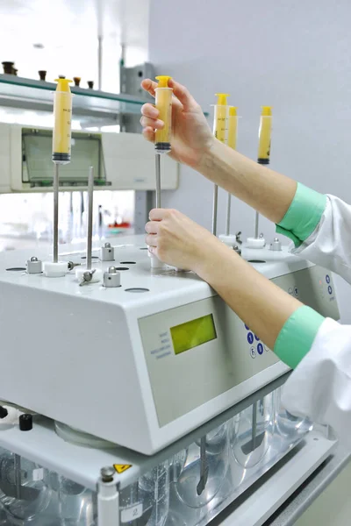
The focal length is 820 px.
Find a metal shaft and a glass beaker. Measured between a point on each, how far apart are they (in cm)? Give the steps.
Metal shaft: at (89, 216), depth ≈ 116.9 cm
Glass beaker: at (203, 468), depth ≈ 126.0 cm
Difference across the image ≈ 41.8 cm
Depth difference = 126.0 - 116.9 = 9.1 cm
Total distance = √(difference across the image² + depth difference²) = √(41.8² + 9.1²) = 42.8 cm
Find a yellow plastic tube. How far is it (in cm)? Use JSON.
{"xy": [62, 122], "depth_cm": 118.3}
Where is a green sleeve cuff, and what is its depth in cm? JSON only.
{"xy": [303, 215], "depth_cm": 139.7}
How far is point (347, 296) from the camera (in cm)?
178.9
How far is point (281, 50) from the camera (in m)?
1.820
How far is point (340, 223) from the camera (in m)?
1.401
